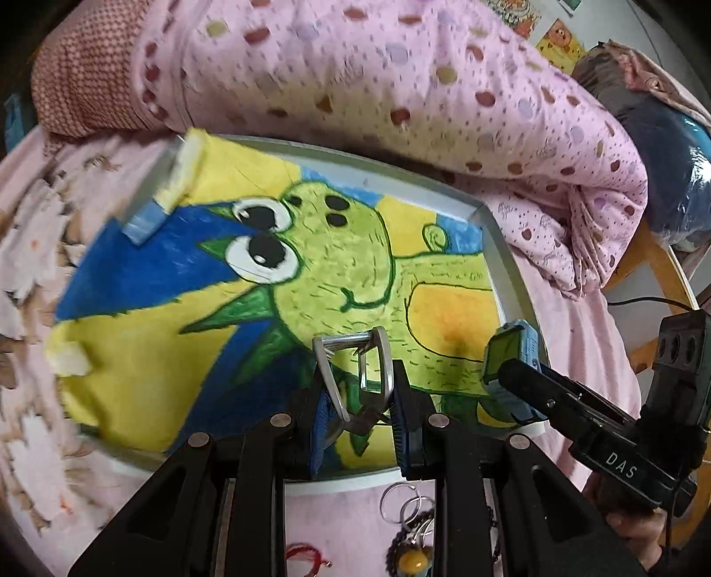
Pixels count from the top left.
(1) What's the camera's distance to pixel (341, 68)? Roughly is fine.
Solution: Approximately 15 centimeters.
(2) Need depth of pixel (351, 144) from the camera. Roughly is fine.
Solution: The depth is 23 centimeters.
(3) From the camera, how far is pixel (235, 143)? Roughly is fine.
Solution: It's about 20 centimeters away.
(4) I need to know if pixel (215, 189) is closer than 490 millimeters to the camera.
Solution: Yes.
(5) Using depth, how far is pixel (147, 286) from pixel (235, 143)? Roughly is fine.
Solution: approx 15 centimeters
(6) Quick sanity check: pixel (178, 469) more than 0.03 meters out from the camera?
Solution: Yes.
